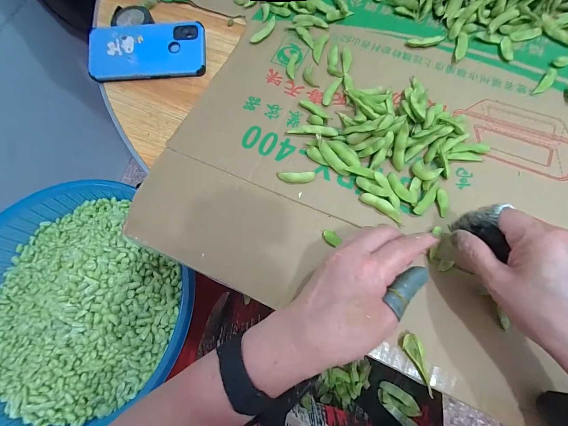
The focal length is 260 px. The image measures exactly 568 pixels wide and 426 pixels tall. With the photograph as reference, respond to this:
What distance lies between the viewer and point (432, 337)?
0.25m

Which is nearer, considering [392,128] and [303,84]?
[392,128]

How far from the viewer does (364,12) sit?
39.2 cm

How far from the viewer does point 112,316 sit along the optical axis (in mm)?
379

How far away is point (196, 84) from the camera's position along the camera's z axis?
374 millimetres

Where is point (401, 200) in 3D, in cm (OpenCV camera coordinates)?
(13.0, -1.4, 29.2)

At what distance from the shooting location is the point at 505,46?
13.96 inches

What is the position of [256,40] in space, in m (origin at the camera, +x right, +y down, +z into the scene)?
(-0.039, -0.246, 0.377)

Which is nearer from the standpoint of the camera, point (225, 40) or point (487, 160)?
point (487, 160)

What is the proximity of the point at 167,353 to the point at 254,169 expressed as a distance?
292 millimetres

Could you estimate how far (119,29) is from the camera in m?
0.38

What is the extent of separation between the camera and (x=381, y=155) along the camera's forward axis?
0.30 meters

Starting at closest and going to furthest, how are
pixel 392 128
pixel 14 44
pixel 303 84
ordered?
pixel 392 128
pixel 303 84
pixel 14 44

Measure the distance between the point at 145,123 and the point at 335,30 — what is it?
0.30m

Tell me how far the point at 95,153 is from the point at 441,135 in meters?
1.28

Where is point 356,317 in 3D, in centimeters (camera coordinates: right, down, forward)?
(5.2, 7.5, 19.0)

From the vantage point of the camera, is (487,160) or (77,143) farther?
(77,143)

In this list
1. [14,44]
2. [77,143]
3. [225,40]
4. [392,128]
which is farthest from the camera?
[77,143]

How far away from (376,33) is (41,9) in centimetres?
99.2

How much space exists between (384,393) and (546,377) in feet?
0.76

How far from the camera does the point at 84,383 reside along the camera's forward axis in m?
0.40

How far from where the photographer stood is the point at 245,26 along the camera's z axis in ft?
1.31

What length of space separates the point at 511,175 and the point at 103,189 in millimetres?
626
